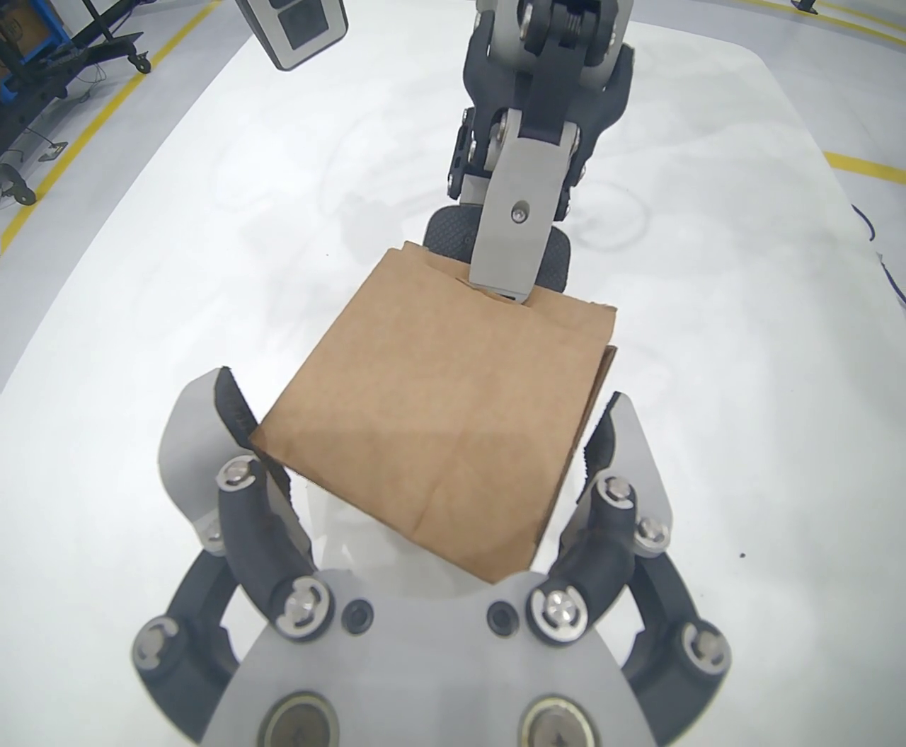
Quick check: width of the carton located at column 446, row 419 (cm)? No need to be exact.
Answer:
8cm.
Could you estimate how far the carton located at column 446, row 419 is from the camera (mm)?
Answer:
95mm.
